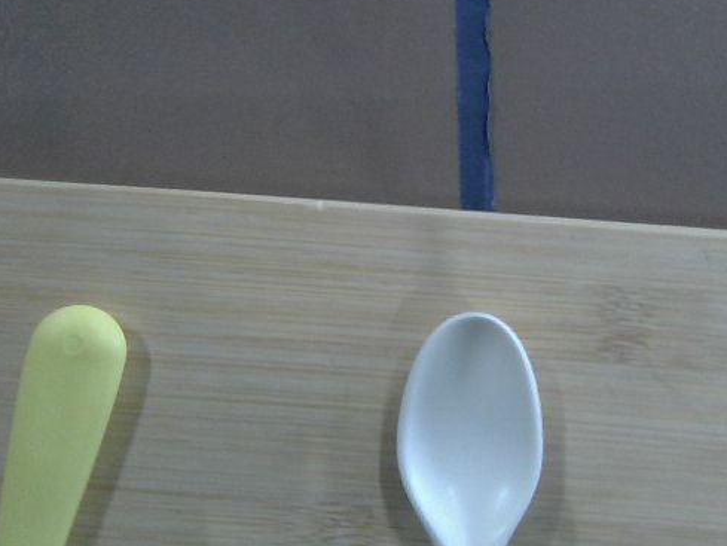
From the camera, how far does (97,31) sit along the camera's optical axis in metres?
0.193

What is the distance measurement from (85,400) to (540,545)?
11.2 cm

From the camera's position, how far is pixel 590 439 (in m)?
0.165

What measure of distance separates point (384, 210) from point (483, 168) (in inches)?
1.31

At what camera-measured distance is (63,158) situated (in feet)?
0.630

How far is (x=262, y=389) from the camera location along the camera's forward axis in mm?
171

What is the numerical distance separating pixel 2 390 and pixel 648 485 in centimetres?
15.8

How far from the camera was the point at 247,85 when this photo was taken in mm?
189

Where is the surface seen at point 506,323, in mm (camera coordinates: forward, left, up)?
(167, -35, -12)

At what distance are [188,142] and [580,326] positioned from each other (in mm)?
114

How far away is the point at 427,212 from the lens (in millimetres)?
170

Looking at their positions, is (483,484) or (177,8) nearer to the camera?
(483,484)

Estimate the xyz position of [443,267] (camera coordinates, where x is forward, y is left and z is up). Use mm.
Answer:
(169, -20, 1)

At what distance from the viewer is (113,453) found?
17.2 centimetres

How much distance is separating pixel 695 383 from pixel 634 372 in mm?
15

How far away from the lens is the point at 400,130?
0.611 feet

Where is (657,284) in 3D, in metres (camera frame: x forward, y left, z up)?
(0.165, -0.071, -0.003)

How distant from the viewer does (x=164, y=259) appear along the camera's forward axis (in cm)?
17.3

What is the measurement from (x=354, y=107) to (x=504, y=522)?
0.364 ft

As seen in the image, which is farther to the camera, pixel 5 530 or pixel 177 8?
pixel 177 8

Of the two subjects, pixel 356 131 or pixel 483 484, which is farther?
pixel 356 131
